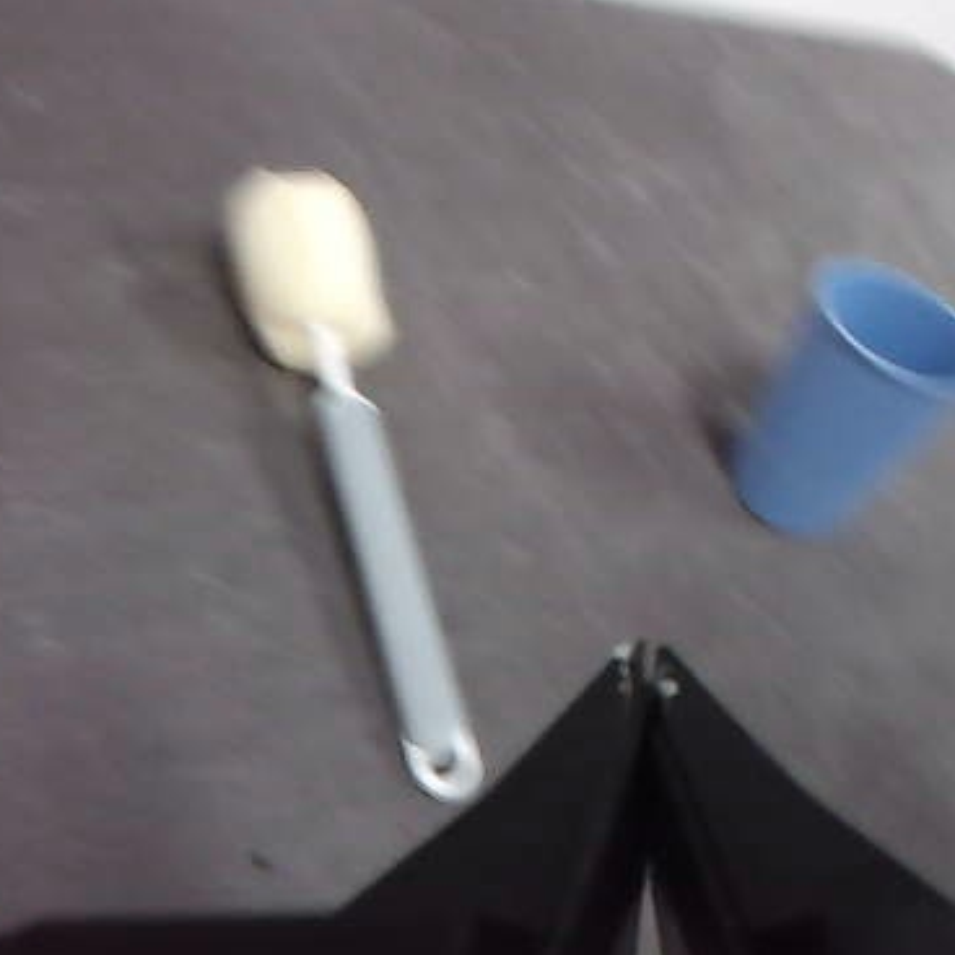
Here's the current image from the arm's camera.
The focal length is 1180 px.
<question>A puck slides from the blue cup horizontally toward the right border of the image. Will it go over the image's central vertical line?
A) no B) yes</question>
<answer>A)</answer>
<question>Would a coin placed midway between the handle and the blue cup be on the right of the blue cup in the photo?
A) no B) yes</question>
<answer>A)</answer>
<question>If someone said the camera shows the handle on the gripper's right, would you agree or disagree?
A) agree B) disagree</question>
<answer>B)</answer>
